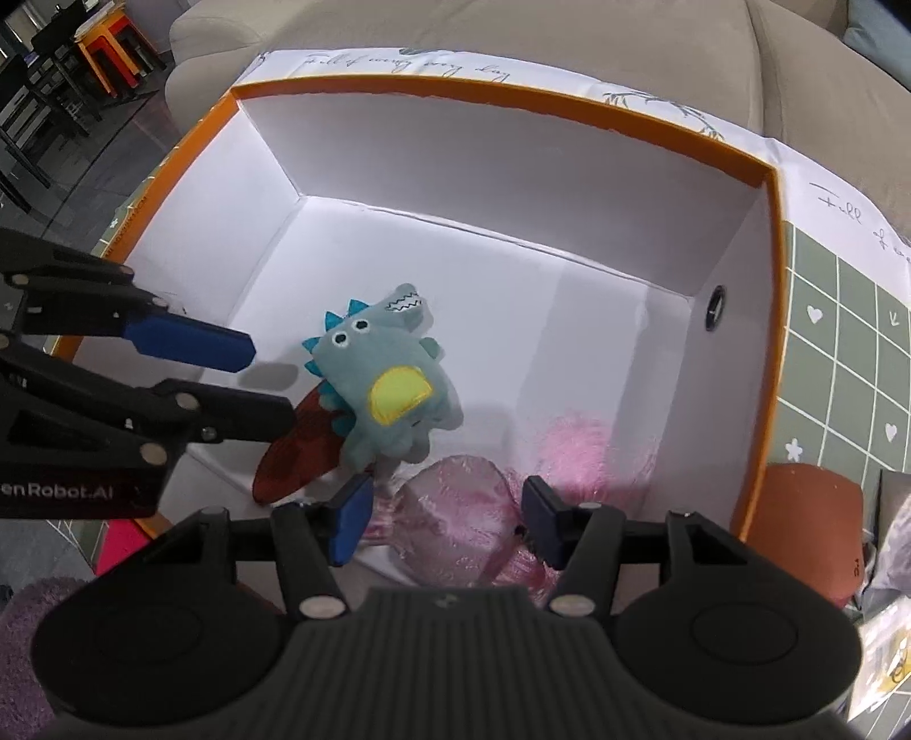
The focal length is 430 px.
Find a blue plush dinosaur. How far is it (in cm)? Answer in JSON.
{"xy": [381, 373], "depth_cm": 19.2}
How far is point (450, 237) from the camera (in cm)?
24.8
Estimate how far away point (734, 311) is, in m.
0.137
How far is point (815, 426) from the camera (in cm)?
18.2
